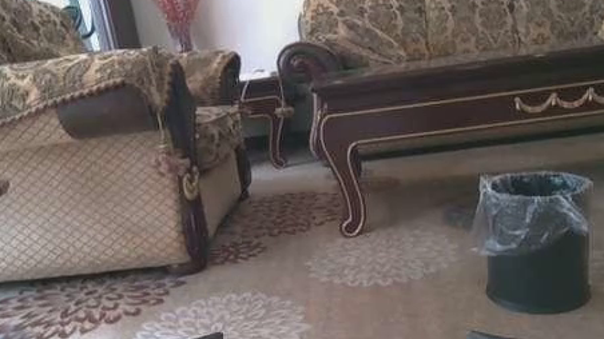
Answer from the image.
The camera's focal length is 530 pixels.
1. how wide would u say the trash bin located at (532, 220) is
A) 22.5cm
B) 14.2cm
A)
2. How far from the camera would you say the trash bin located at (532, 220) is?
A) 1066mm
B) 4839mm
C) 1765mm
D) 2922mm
A)
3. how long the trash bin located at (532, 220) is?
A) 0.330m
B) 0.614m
A)
